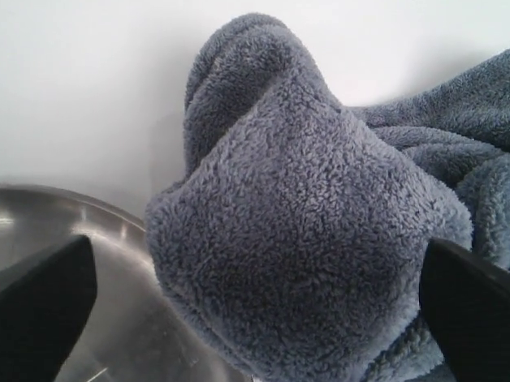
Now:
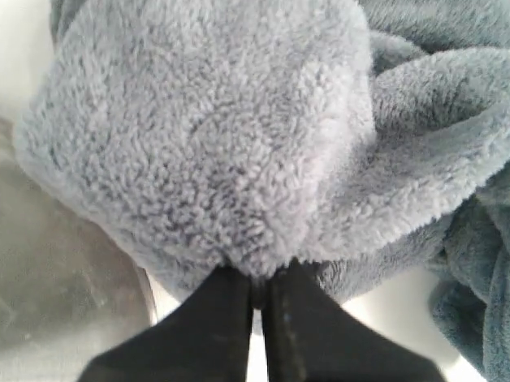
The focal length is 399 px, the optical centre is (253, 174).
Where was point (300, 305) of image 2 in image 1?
on the gripper
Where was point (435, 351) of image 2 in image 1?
out of view
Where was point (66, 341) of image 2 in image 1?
out of view
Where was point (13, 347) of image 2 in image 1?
out of view
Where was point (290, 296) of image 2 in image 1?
on the gripper
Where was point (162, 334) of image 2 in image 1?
on the gripper
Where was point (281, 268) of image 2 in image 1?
on the gripper
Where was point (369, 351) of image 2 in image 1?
on the gripper
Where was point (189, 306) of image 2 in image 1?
on the gripper
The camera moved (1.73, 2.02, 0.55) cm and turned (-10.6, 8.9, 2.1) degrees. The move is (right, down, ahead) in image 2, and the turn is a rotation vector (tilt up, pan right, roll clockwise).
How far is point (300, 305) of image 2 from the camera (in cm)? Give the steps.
In image 1: it moves with the camera, so can't triangulate
Depth ≈ 7.8 cm
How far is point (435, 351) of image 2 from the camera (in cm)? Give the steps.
In image 1: out of view, so can't triangulate
Depth ≈ 25.5 cm
